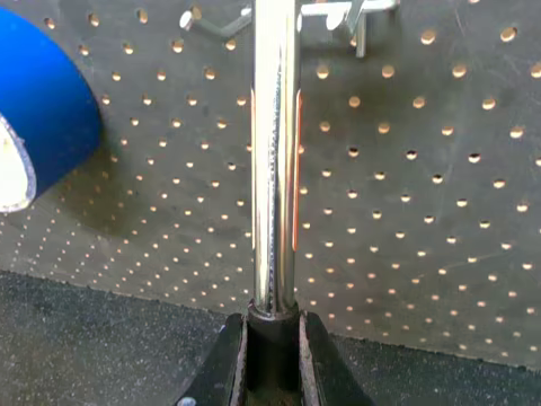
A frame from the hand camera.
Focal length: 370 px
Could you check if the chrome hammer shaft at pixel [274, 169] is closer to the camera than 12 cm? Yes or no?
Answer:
yes
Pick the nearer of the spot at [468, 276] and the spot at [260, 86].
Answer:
the spot at [260, 86]
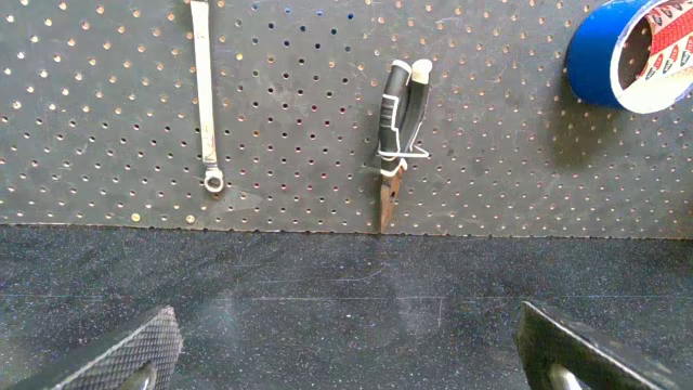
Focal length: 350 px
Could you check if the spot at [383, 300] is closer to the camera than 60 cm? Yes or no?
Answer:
yes
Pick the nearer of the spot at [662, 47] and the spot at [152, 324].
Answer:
the spot at [152, 324]
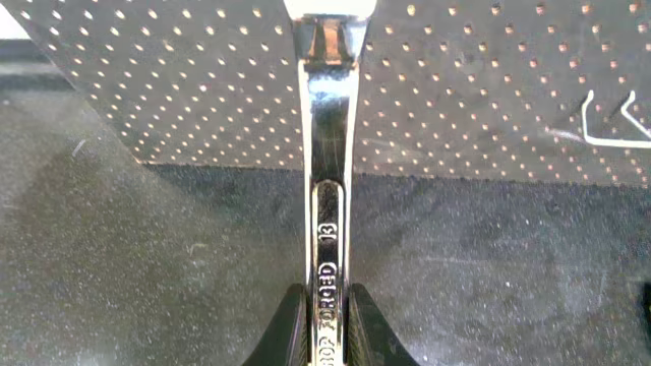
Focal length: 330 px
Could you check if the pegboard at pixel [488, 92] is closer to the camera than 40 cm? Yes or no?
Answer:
yes
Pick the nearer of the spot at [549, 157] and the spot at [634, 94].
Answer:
the spot at [634, 94]
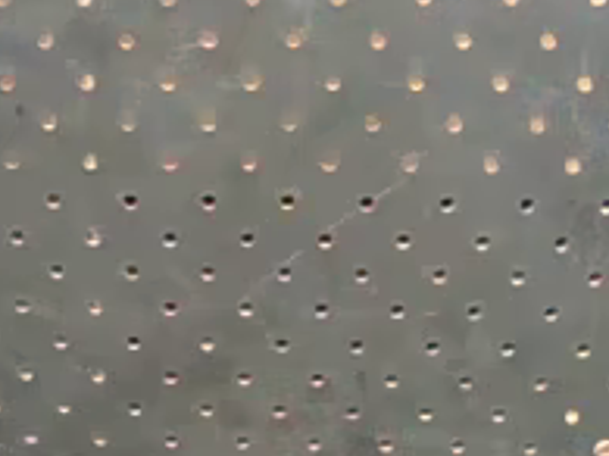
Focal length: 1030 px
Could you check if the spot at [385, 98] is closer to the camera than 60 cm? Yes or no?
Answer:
yes
